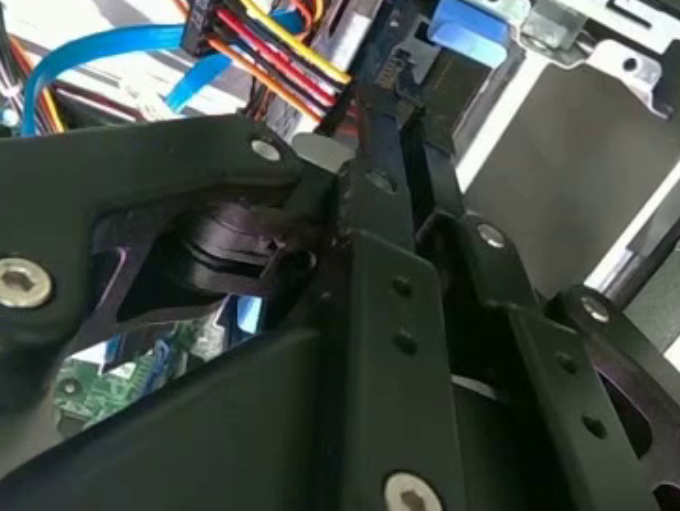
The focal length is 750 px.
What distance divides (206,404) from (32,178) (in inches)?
1.26

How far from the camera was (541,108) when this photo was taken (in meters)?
0.28

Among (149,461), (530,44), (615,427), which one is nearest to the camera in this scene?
(149,461)

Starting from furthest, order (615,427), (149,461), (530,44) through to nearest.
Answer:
(530,44)
(615,427)
(149,461)

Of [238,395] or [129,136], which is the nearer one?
[238,395]

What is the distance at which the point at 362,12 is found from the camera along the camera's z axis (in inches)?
6.55

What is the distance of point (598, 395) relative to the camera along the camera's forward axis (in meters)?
0.09

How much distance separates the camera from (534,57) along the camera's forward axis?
164 mm

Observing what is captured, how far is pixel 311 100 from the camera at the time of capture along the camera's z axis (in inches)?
6.37

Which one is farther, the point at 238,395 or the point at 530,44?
the point at 530,44

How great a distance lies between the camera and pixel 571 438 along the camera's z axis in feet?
0.27

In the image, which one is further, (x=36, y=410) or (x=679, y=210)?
(x=679, y=210)

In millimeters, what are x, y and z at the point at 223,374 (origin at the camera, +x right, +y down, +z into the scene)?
(-12, 12, 77)

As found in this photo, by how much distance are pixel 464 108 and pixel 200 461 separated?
0.12 m

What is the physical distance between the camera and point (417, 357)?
0.268 feet

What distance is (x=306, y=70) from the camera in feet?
0.53

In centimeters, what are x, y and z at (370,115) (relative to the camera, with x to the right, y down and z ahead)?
(0.6, -2.7, 14.2)

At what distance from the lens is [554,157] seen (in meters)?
0.26

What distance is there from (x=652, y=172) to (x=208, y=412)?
145 mm

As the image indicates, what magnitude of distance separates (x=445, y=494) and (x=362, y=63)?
124 mm

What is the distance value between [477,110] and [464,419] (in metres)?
0.10

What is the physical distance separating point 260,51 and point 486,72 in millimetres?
52

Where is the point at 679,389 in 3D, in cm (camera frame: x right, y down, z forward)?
(4.8, 1.9, 10.8)
